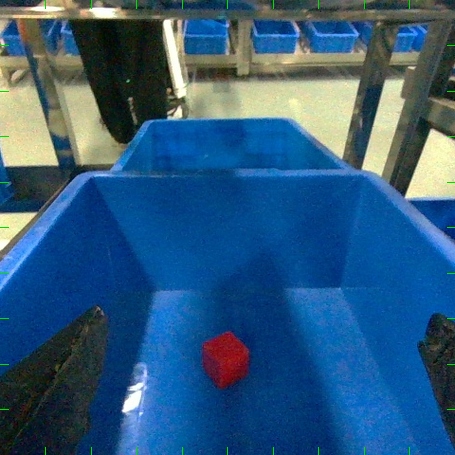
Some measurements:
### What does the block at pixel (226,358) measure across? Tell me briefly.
Side to side, the width of the block at pixel (226,358) is about 5.0 cm.

